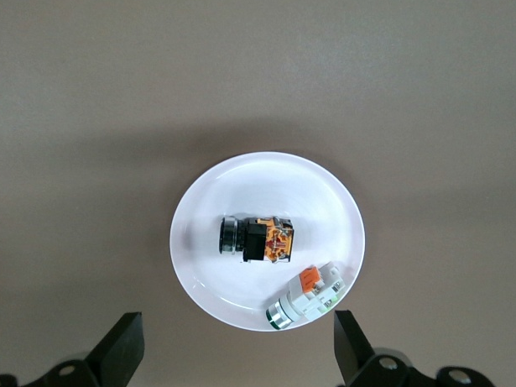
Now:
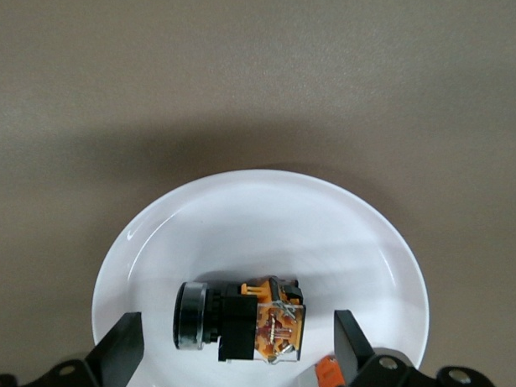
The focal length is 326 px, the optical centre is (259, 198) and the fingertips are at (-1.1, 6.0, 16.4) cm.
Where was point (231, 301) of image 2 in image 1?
[251, 226]
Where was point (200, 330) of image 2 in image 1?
[234, 243]
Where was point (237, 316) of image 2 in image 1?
[255, 234]
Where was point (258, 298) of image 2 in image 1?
[267, 225]
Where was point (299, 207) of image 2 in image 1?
[292, 175]
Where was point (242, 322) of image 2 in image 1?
[258, 237]
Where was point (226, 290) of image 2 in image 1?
[249, 222]
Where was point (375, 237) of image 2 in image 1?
[336, 195]
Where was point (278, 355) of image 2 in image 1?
[277, 258]
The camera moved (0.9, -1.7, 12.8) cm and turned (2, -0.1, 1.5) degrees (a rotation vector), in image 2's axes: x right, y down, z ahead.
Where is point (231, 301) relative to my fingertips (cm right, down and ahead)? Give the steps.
Match in image 1: (251, 226)
Lens distortion: small
With the camera's turn undone = (251, 226) rotated by (-2, 0.1, -1.5) degrees = (252, 238)
Disparity in y = 238 − 301 = -63 px
Pixels from centre = 238 − 198 = 40 px
Depth = (focal length × move down − pixels from centre × move ahead) / disparity = (326 × (-1.7) − 40 × 12.8) / (-63) = (-554.2 − 512) / (-63) = -1066.2 / (-63) = 16.9 cm
Right of the camera = (x − centre x) × depth / focal length = (231 − 259) × 16.9 / 326 = -1.5 cm
Down from the camera = (y − centre y) × depth / focal length = (301 − 198) × 16.9 / 326 = 5.3 cm
From the fingertips = (right, down, depth) − fingertips = (-1.5, 5.3, 16.9) − (-1.1, 6.0, 16.4) = (-0.4, -0.7, 0.5) cm
Between the fingers? maybe
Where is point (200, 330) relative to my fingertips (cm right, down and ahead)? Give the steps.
Match in image 1: (234, 243)
Lens distortion: small
With the camera's turn undone = (234, 243) rotated by (-2, 0.1, -1.5) degrees = (236, 255)
Disparity in y = 255 − 330 = -75 px
Pixels from centre = 255 − 198 = 57 px
Depth = (focal length × move down − pixels from centre × move ahead) / disparity = (326 × (-1.7) − 57 × 12.8) / (-75) = (-554.2 − 729.6) / (-75) = -1283.8 / (-75) = 17.1 cm
Right of the camera = (x − centre x) × depth / focal length = (200 − 259) × 17.1 / 326 = -3.1 cm
Down from the camera = (y − centre y) × depth / focal length = (330 − 198) × 17.1 / 326 = 6.9 cm
From the fingertips = (right, down, depth) − fingertips = (-3.1, 6.9, 17.1) − (-1.1, 6.0, 16.4) = (-2.0, 0.9, 0.7) cm
Between the fingers? maybe
